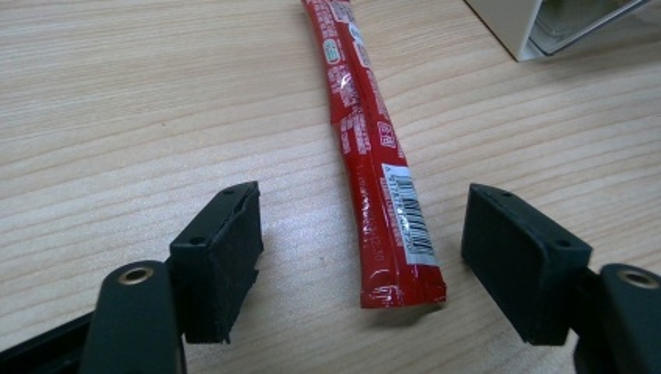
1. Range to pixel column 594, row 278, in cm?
6.3
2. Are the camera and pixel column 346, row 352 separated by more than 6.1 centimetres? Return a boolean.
True
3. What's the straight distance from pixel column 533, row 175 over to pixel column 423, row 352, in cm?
7.8
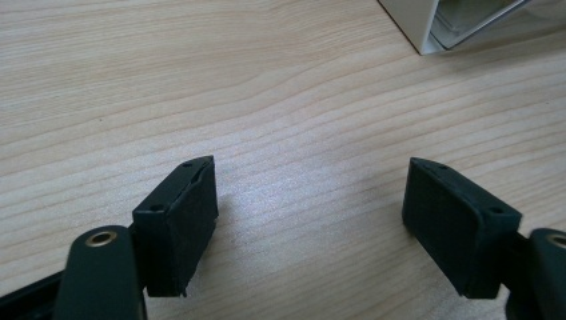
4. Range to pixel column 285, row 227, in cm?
10.5
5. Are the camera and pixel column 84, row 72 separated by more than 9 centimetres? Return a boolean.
True
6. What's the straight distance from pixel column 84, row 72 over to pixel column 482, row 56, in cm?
20.0
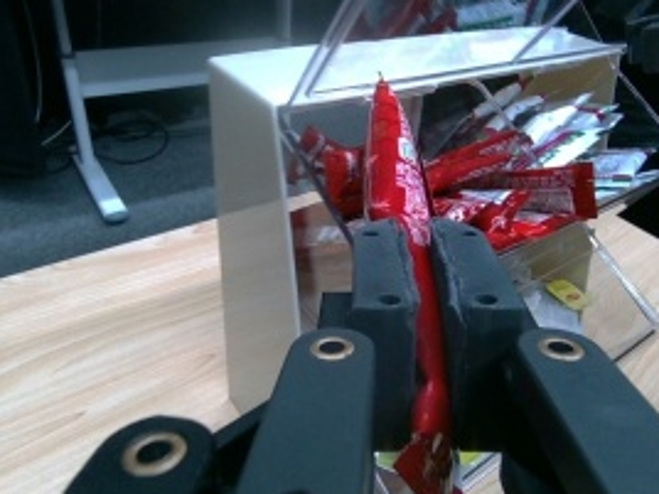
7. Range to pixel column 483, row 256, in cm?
9.2
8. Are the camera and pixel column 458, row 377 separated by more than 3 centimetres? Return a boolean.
True
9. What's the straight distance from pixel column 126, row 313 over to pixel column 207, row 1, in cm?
175.3
